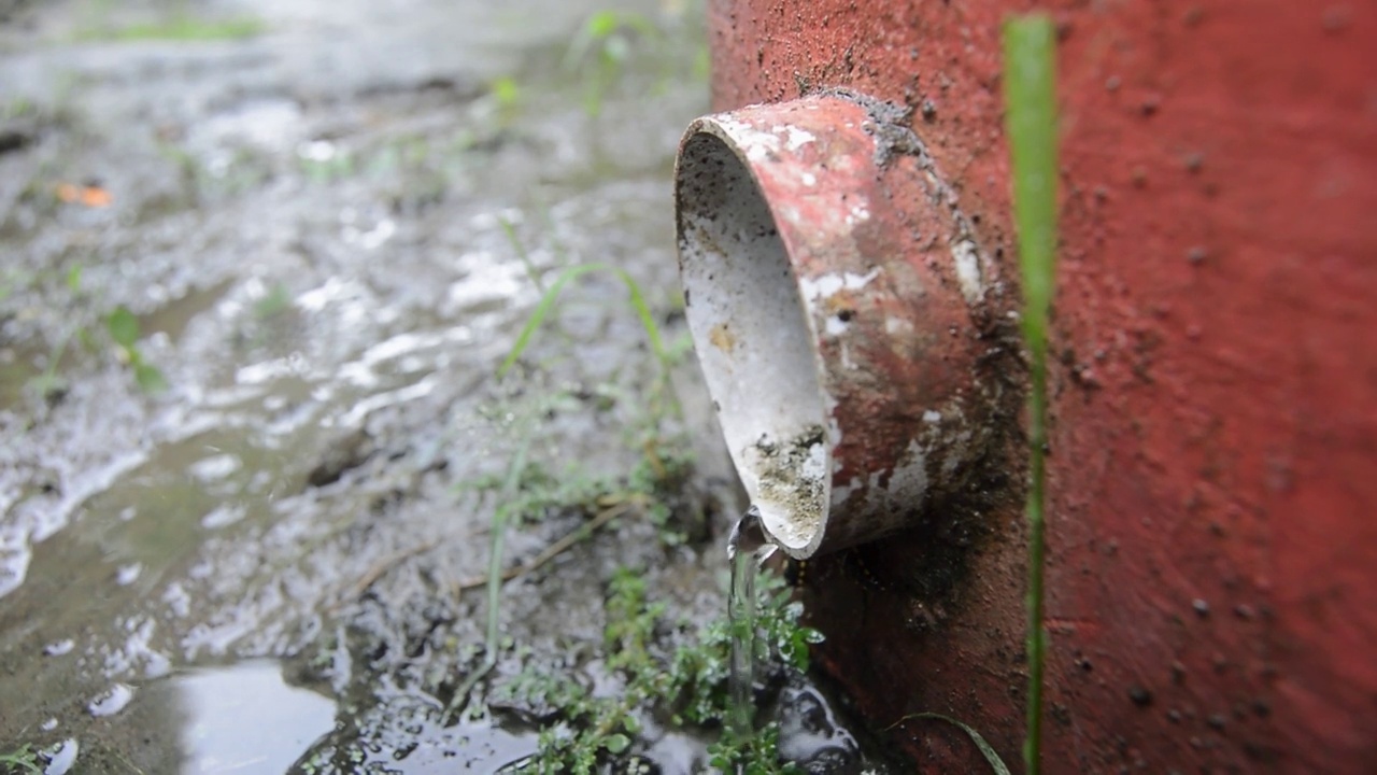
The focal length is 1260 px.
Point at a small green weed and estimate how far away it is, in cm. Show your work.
Position in the image: (117, 338)
Opposite edges: (55, 344), (161, 371)
Span in pixels = √((161 − 55)² + (371 − 344)²) = 109 px
Actual span ≈ 3.8 cm
Distance = focal length × actual span / span in pixels = 1260 × 3.8 / 109 = 43.9 cm
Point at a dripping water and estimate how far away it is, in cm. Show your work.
Position in the image: (743, 617)
Opposite edges: (741, 738), (752, 506)
Span in pixels = √((752 − 741)² + (738 − 506)²) = 232 px
Actual span ≈ 5.2 cm
Distance = focal length × actual span / span in pixels = 1260 × 5.2 / 232 = 28.2 cm
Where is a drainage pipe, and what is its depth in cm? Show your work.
Position in the image: (832, 314)
Opposite edges: (791, 103), (878, 534)
Span in pixels = √((878 − 791)² + (534 − 103)²) = 440 px
Actual span ≈ 7.7 cm
Distance = focal length × actual span / span in pixels = 1260 × 7.7 / 440 = 22.1 cm
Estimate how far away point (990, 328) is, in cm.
21.6
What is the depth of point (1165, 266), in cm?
18.7
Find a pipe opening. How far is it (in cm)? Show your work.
Position in the image: (753, 338)
Opposite edges: (699, 127), (807, 553)
Span in pixels = √((807 − 699)² + (553 − 127)²) = 439 px
Actual span ≈ 9.4 cm
Distance = focal length × actual span / span in pixels = 1260 × 9.4 / 439 = 27.0 cm
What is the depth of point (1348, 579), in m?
0.173
